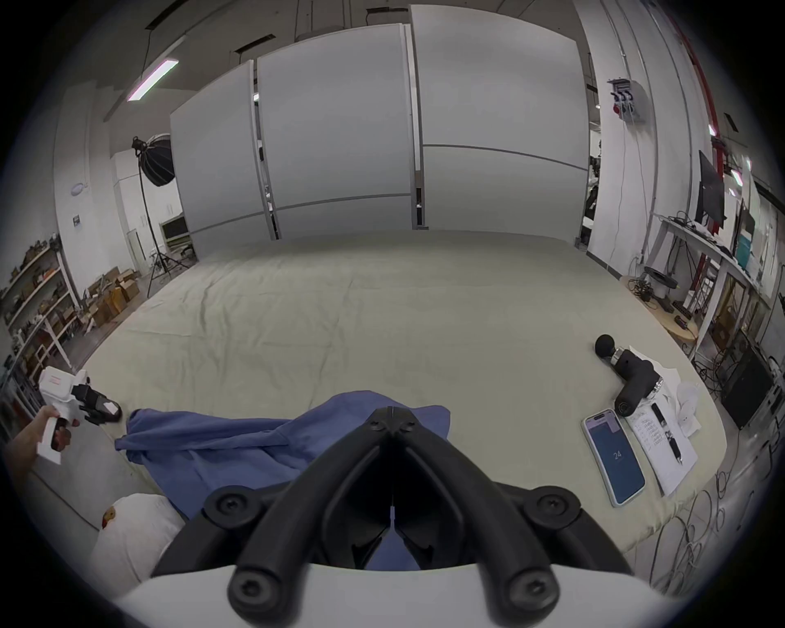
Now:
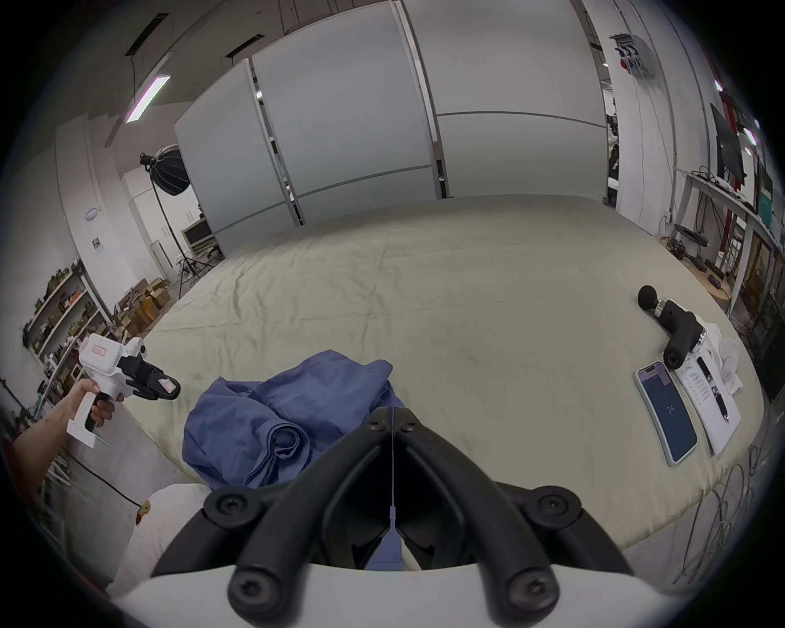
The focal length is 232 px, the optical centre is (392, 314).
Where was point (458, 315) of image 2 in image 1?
[414, 356]
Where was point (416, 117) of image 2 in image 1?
[402, 144]
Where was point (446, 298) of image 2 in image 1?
[404, 337]
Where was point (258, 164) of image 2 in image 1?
[242, 170]
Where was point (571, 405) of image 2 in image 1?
[514, 450]
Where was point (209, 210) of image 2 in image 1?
[188, 208]
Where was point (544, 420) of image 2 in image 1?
[486, 464]
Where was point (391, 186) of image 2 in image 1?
[368, 210]
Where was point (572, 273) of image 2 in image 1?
[531, 319]
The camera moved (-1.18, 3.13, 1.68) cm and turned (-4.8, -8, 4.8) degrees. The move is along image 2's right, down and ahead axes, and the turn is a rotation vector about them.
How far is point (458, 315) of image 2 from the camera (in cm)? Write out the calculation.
Match in image 1: (414, 356)
Lens distortion: small
With the camera's turn undone = (414, 356) rotated by (4.8, 8, -4.8) degrees = (450, 334)
Parallax in y = 334 - 315 = 19 px
Pixels from centre = 334 - 314 = 20 px
Depth = (focal length * move down - pixels from centre * move ahead) / parallax = (232 * 3.13 - 20 * 1.68) / 19 = (726.16 - 33.6) / 19 = 692.56 / 19 = 36.5 cm
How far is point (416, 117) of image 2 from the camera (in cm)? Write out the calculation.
Match in image 1: (402, 144)
Lens distortion: too large to triangulate
Depth by eye: about 101.2 cm
